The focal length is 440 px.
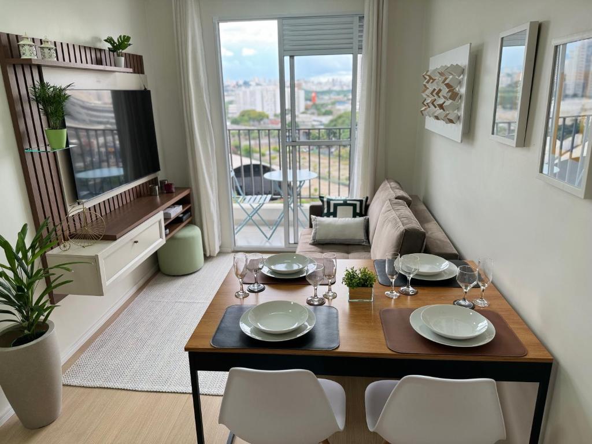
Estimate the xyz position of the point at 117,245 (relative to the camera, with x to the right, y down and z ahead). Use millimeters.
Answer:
(-1130, 151, 2805)

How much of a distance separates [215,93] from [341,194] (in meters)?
1.79

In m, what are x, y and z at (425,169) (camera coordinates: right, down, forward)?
(1.12, -0.46, 3.84)

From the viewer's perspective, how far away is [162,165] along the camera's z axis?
4305 millimetres

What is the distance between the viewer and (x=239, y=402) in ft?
5.12

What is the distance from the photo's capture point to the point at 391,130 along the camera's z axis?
4.20 m

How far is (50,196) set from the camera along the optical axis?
2.67m

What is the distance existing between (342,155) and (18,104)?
318 centimetres

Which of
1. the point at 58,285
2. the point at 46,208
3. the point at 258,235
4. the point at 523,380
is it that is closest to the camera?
the point at 523,380

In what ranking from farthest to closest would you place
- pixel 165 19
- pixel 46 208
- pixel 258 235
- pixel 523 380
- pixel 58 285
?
pixel 258 235 > pixel 165 19 > pixel 46 208 > pixel 58 285 > pixel 523 380

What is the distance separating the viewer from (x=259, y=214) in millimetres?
5207

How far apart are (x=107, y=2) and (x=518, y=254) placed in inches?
130

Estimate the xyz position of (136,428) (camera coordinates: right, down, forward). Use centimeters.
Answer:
(-83, 108, 232)

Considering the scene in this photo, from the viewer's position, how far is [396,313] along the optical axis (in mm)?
1923

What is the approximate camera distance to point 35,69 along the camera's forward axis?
8.32 feet

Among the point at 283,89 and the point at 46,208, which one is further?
the point at 283,89

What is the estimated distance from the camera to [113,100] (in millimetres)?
3256

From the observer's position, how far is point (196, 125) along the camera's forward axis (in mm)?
4105

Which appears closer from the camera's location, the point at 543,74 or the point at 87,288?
the point at 543,74

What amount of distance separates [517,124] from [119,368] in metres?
2.61

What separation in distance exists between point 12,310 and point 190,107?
7.54 ft

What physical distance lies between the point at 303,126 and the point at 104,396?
2.85m

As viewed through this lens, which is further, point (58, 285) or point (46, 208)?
point (46, 208)
